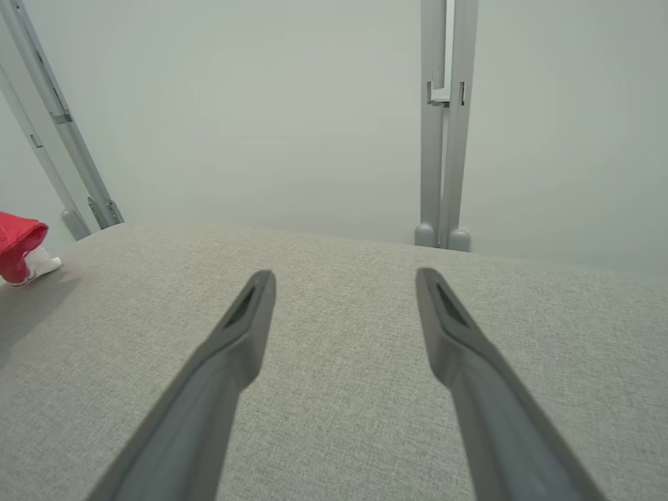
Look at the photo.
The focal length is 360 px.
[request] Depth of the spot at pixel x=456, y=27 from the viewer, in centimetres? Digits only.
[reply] 51.3
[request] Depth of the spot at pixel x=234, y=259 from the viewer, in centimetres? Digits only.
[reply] 42.4
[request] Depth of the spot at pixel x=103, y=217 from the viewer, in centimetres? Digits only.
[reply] 113.2
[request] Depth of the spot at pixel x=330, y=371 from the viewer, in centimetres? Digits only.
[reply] 26.6
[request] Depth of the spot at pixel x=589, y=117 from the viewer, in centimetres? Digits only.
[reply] 49.6
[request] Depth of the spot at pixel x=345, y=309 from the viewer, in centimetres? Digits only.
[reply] 32.4
